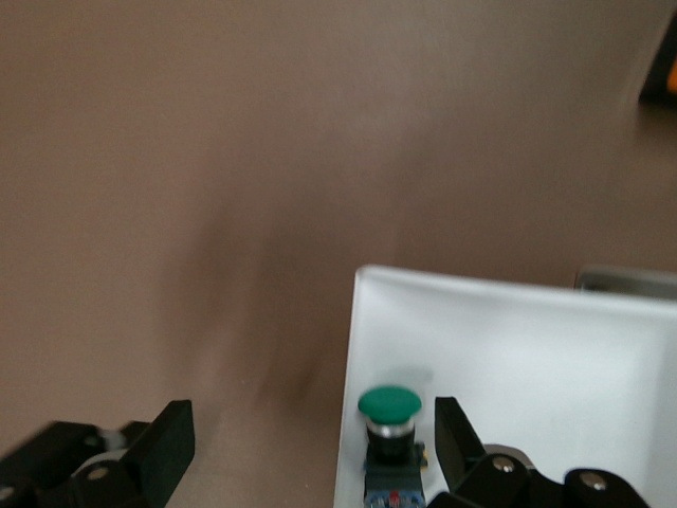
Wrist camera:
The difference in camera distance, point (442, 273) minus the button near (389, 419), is 0.093m.
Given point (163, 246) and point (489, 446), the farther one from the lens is point (163, 246).
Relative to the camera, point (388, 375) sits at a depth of 0.278m.
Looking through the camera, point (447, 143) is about 0.332m away.
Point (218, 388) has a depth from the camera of 0.368m.
